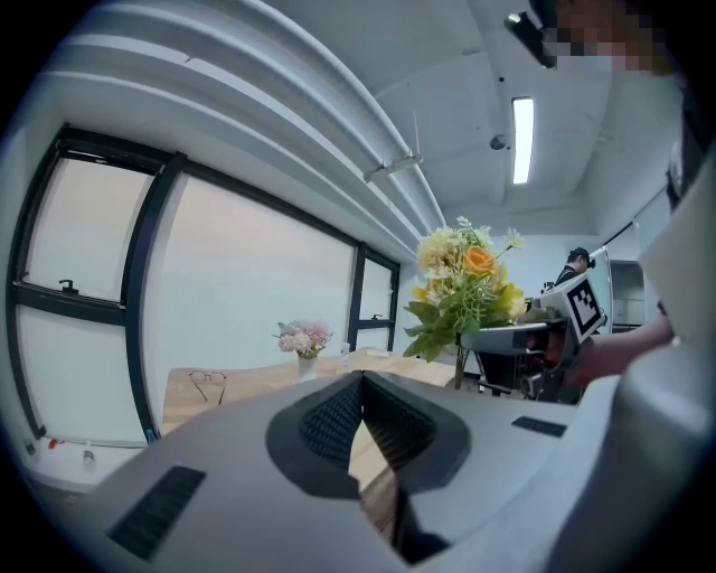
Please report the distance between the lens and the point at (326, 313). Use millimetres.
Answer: 1466
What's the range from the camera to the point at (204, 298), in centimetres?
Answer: 75.0
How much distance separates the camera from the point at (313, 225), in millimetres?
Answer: 1282
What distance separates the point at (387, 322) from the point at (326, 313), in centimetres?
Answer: 106.2
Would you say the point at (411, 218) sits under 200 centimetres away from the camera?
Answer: Yep.
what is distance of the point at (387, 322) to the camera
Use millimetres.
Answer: 2241
